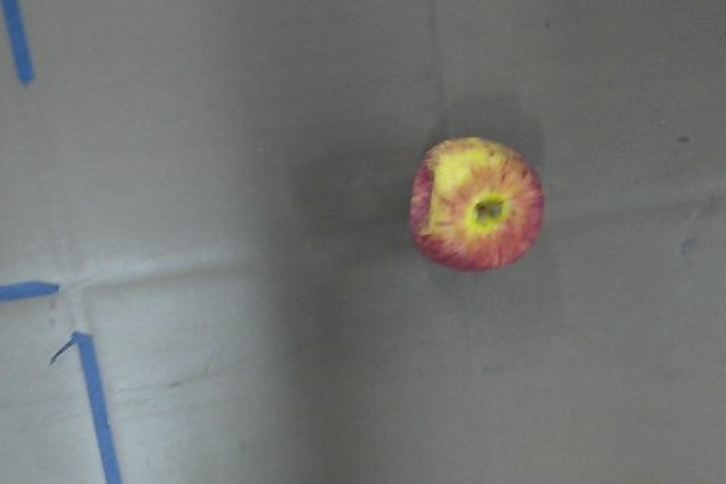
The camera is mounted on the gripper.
[request] What's the depth to the apple seen at <475, 194>, in centimeters? Leave out the unit.
[reply] 35.0
[request] I'm curious how wide the apple seen at <475, 194> is. Answer in centimeters. Leave out the unit.
[reply] 6.6
